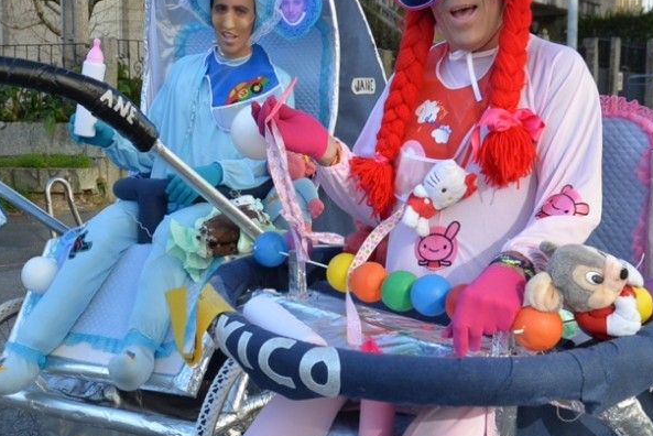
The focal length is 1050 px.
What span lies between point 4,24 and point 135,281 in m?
13.6

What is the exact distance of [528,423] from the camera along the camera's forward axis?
7.13 ft

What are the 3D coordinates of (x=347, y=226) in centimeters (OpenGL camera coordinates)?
(8, -3, -400)

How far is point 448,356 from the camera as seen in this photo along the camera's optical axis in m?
2.02

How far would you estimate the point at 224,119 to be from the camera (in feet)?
13.1

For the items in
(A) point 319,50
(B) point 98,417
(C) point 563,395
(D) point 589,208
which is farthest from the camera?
(A) point 319,50

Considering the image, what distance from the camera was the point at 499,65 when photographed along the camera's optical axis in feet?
8.83

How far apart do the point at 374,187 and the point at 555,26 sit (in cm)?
3341

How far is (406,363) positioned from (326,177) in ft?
2.99

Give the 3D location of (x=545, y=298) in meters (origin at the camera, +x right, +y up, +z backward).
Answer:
(0.42, -0.16, -2.05)

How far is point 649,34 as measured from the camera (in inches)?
1285

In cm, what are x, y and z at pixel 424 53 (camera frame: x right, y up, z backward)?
(26, 45, -291)

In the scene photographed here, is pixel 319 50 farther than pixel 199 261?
Yes

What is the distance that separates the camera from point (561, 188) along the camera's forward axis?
8.19 ft

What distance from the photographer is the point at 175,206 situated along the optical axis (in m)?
3.78

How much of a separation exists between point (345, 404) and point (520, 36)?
1024mm

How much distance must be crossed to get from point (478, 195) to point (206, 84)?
1729 millimetres

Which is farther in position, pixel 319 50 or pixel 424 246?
pixel 319 50

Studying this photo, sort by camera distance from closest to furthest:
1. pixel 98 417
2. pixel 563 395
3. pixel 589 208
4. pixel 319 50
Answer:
pixel 563 395, pixel 589 208, pixel 98 417, pixel 319 50

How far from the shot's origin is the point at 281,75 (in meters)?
4.03

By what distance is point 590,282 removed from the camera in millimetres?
2035

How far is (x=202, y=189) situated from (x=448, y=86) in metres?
0.73

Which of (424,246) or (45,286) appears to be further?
(45,286)
